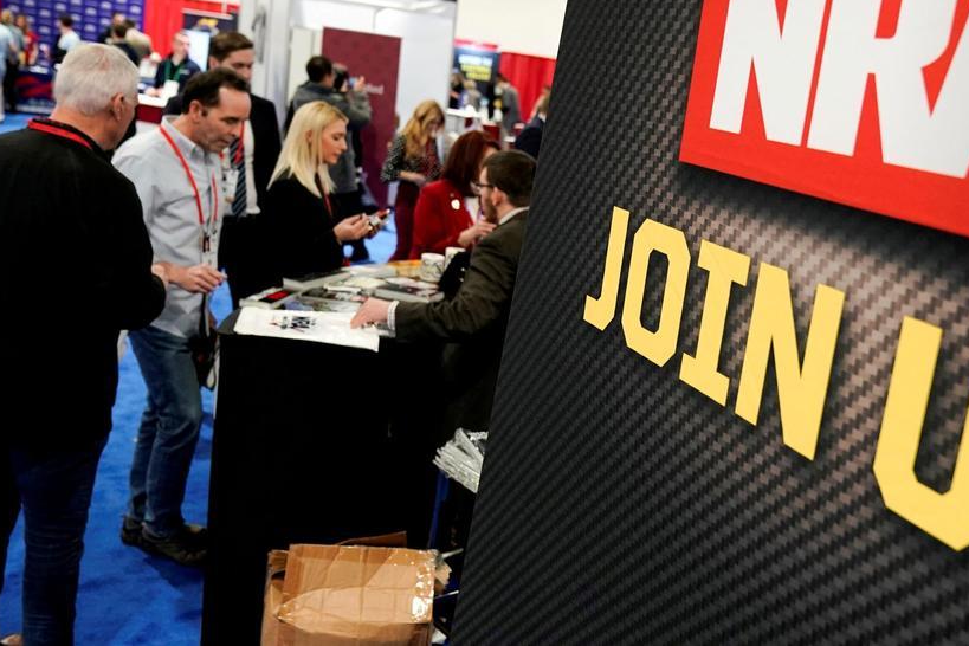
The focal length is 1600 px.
the depth at the black jacket at (x=38, y=288)? A rough figure will do.
=> 4.2m
